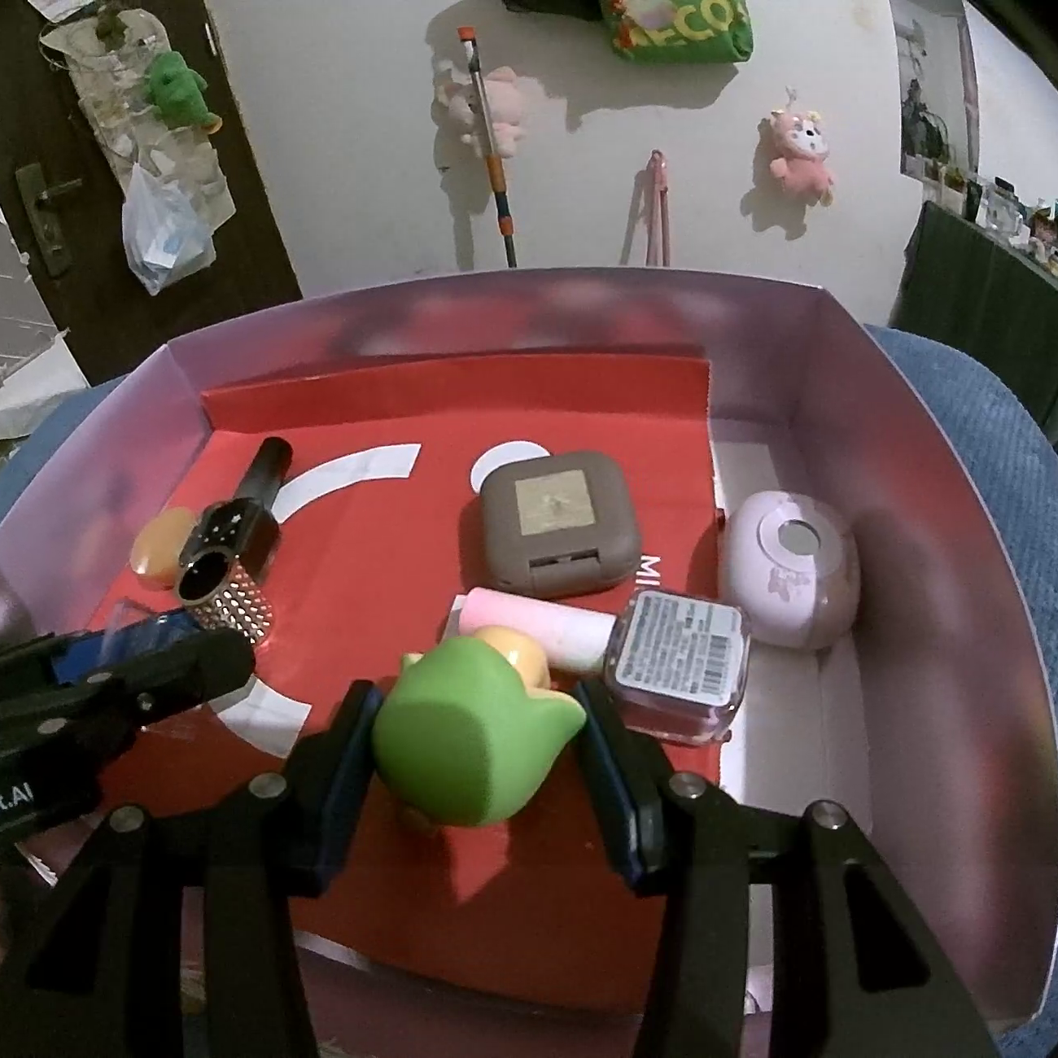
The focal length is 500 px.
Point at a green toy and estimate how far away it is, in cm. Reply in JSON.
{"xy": [470, 729], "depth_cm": 9.2}
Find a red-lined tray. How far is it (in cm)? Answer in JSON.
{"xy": [520, 909], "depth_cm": 9.8}
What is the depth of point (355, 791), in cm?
8.9
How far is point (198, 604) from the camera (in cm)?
14.1
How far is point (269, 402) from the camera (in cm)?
22.9
